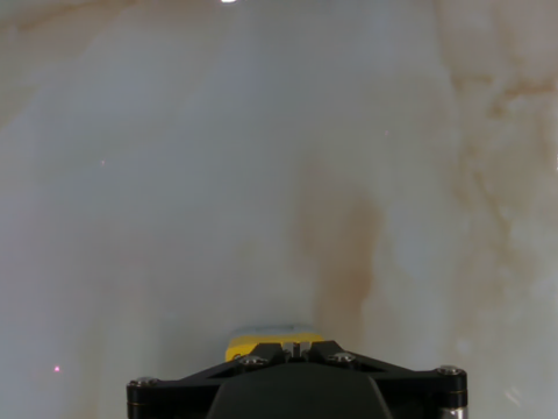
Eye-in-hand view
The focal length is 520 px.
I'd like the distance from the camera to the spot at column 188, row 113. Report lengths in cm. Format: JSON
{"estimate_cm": 42.0}
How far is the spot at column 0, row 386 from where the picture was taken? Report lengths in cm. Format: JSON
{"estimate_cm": 40.6}
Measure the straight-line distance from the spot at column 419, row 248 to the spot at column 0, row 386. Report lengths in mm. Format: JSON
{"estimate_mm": 342}
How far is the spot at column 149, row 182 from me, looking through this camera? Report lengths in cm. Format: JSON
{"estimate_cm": 41.7}
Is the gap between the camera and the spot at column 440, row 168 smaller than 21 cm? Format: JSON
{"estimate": false}
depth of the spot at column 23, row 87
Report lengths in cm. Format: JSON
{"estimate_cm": 41.5}
